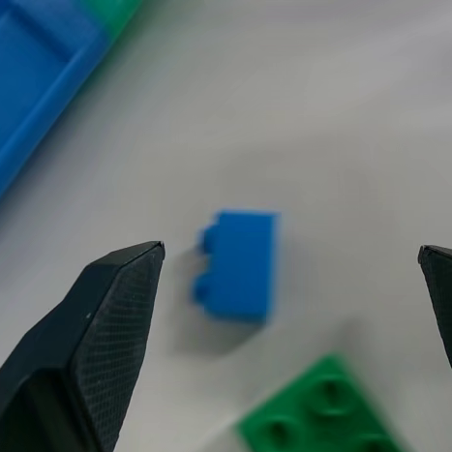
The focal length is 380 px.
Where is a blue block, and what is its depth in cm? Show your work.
Position in the image: (234, 289)
Edge pixels: (231, 319), (239, 212)
Span in the image = √((239 − 231)² + (319 − 212)²) = 107 px
Physical span ≈ 3.4 cm
Depth = focal length × physical span ÷ span in the image = 380 × 3.4 ÷ 107 = 12.1 cm
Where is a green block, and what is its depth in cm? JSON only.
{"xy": [320, 421], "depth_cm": 8.9}
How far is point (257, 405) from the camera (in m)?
0.099
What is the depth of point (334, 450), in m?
0.087
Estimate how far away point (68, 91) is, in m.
0.136
